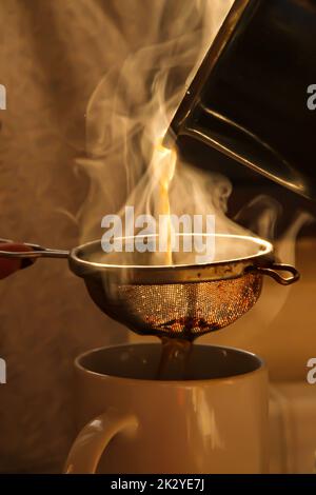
> Report the longest visible dimension of the pouring liquid stream. Answer in inches. Round it.
approx. 4 in
